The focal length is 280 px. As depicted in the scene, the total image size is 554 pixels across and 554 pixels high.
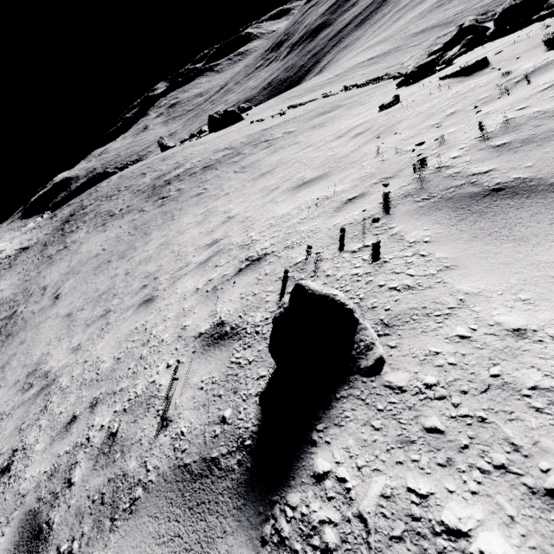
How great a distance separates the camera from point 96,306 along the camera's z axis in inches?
327

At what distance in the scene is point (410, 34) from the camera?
47.2m

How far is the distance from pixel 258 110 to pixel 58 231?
124ft

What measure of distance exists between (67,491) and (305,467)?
226 centimetres

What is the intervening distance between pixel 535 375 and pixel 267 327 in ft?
4.85

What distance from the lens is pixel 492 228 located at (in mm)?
1696

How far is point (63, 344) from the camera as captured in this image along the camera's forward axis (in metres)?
7.34

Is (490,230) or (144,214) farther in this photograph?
(144,214)

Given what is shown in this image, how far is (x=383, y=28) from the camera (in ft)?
252

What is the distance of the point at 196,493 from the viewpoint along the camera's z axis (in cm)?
141

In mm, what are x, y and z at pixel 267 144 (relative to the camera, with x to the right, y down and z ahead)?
(-500, -7256, 15227)

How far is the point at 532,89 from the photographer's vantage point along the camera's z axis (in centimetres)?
288

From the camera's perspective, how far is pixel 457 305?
1.30 m

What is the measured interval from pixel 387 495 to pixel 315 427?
0.39 meters

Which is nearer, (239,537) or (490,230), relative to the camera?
(239,537)

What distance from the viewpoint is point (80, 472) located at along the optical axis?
7.50 feet

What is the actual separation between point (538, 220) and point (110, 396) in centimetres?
396

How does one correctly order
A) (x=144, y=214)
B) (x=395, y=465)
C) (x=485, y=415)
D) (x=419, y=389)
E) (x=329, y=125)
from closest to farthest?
(x=485, y=415)
(x=395, y=465)
(x=419, y=389)
(x=329, y=125)
(x=144, y=214)

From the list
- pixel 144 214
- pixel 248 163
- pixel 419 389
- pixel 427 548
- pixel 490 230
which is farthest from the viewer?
pixel 144 214

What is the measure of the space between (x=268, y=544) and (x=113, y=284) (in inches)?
385

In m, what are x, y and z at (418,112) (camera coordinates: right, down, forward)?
(2.49, -2.89, 4.88)

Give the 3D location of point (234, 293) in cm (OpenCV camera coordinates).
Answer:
(-45, 17, 290)

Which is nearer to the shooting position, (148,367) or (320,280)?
(320,280)
